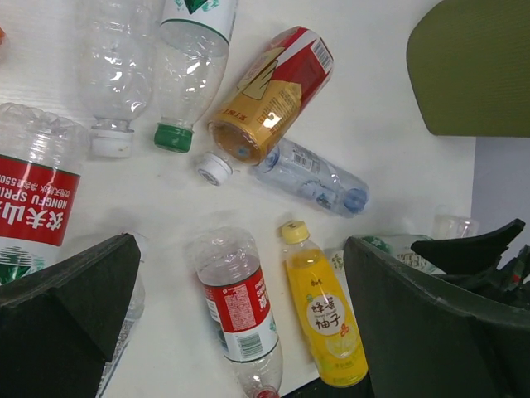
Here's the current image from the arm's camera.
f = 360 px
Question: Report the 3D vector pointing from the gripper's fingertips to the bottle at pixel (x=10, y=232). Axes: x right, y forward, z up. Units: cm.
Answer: (-14.8, 7.7, -0.2)

